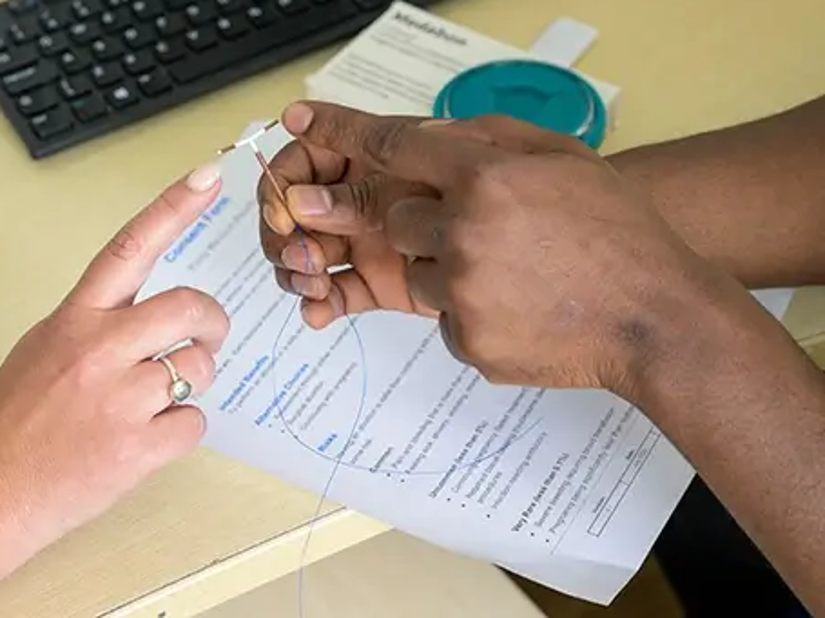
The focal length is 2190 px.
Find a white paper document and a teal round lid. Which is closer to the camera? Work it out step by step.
White paper document: pixel (423, 423), depth: about 104.4 cm
Teal round lid: pixel (526, 98), depth: about 116.6 cm
Depths: 104.4 < 116.6
Answer: white paper document
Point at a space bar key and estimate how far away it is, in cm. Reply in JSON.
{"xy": [260, 42], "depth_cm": 119.4}
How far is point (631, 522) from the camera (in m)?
1.014
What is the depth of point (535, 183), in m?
0.986
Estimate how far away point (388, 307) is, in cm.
108.8
